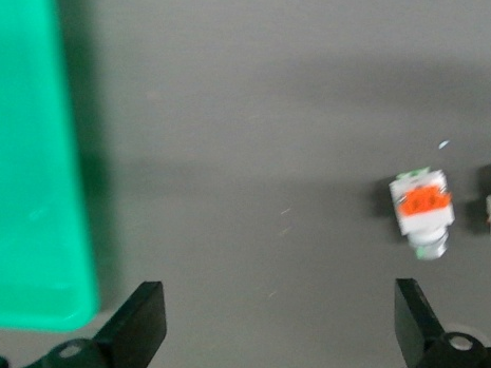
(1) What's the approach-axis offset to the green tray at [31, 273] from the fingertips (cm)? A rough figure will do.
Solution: 19 centimeters from the fingertips.
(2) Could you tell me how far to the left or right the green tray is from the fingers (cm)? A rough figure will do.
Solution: Should be 23 centimeters left.
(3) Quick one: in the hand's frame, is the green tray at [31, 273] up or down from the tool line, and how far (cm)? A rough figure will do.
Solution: You'd move 6 centimeters down.
